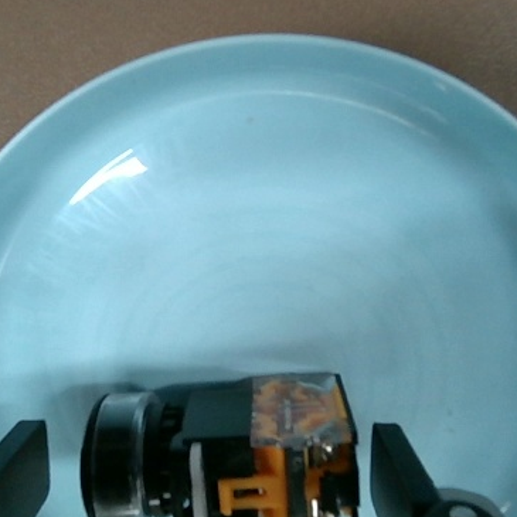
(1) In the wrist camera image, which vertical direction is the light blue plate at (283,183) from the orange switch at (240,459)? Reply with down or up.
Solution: up
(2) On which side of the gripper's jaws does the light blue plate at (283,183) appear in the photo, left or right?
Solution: right
